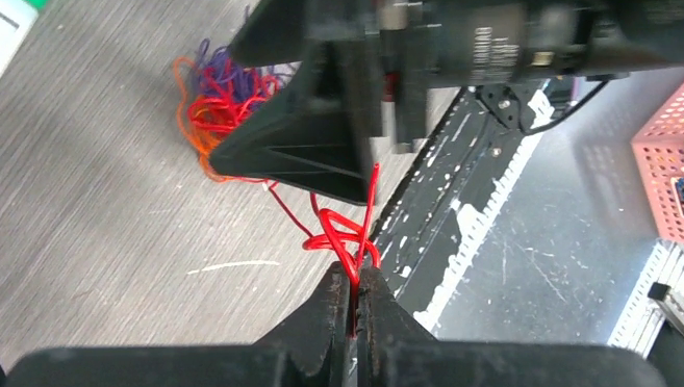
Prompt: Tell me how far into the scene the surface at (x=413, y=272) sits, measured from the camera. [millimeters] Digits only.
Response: 490

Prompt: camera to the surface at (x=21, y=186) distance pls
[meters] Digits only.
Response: 0.326

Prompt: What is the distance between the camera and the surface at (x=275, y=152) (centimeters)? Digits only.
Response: 19.3

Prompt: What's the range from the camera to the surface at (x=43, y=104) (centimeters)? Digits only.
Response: 32.7

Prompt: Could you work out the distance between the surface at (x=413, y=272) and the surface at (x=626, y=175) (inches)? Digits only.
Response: 15.5

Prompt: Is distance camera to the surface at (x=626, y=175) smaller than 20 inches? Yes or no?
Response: no

